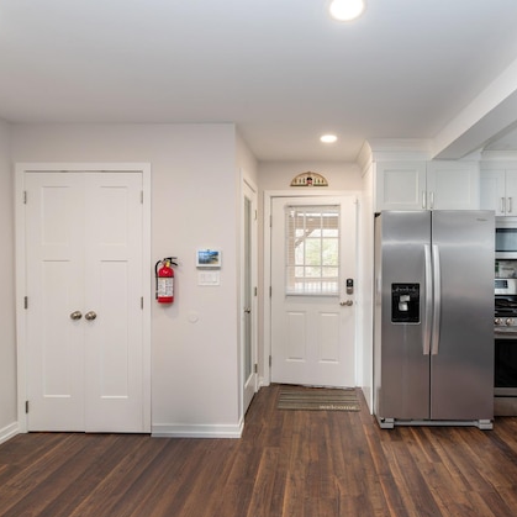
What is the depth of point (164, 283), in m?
2.811
